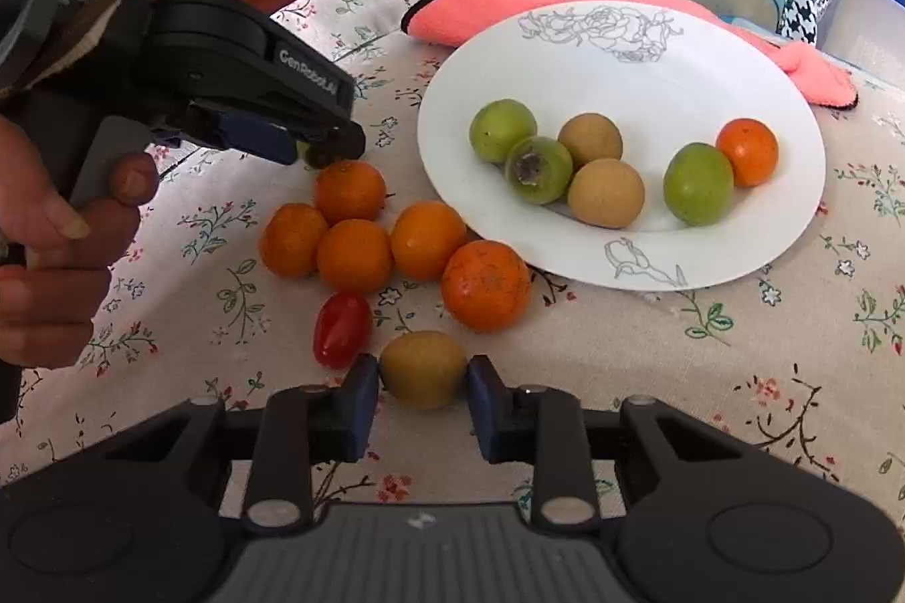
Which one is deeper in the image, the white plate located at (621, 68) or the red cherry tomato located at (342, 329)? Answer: the white plate
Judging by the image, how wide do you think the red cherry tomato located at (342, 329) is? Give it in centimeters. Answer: 2.1 cm
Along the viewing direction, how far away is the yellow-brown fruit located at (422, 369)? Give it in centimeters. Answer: 13.6 cm
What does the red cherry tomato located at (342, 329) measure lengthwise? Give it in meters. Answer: 0.030 m
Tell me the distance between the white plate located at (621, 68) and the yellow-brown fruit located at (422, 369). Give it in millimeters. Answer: 208 mm
